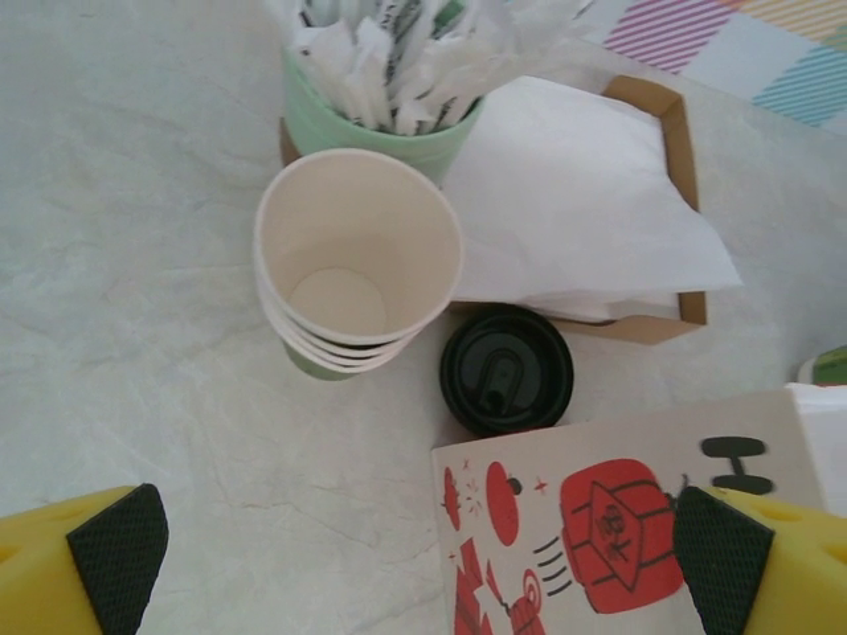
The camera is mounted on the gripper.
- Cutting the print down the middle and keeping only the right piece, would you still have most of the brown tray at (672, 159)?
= yes
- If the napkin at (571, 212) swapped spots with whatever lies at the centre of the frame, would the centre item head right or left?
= right
